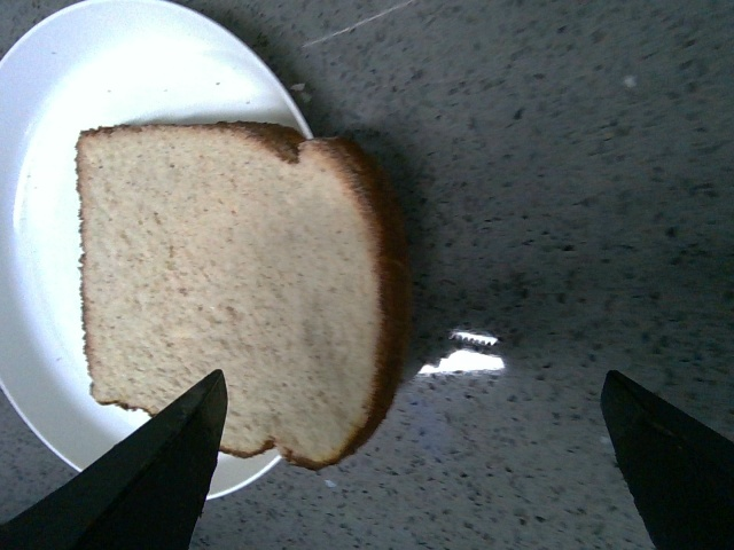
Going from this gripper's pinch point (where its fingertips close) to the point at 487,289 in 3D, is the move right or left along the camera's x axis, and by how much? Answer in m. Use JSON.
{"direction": "right", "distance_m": 0.029}

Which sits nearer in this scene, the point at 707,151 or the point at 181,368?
the point at 707,151

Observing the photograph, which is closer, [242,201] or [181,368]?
[242,201]

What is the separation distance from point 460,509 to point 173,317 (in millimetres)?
116

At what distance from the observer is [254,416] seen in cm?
13.9

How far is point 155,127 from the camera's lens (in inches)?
5.80

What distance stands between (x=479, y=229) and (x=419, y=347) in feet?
0.141

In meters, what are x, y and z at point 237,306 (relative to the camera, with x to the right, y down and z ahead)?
(-0.039, 0.008, 0.139)

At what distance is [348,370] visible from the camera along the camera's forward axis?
0.393 feet

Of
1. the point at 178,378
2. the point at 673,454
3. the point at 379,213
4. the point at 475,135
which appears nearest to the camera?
the point at 673,454

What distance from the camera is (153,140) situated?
149 millimetres

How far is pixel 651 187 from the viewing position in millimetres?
121

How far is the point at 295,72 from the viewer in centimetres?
15.4

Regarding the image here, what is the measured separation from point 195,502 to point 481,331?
0.092m

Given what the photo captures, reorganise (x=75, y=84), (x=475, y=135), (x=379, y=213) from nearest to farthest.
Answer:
(x=379, y=213) → (x=475, y=135) → (x=75, y=84)

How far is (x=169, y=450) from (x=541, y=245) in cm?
10.9

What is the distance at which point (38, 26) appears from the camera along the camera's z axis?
0.164 meters

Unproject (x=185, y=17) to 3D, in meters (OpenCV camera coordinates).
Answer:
(-0.058, -0.083, 0.143)

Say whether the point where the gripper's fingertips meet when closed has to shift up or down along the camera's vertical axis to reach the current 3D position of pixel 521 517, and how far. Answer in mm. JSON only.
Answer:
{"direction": "down", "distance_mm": 54}

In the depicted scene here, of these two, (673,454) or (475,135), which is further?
(475,135)

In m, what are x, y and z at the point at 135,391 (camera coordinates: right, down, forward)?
(-0.085, 0.041, 0.167)

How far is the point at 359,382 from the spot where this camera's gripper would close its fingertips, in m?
0.020

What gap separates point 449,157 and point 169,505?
114 millimetres

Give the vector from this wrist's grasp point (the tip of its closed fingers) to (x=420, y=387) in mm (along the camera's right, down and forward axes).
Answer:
(10, 13, 52)

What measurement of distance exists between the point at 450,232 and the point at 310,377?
0.200 ft

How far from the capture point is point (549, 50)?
4.94 inches

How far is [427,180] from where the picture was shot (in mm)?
142
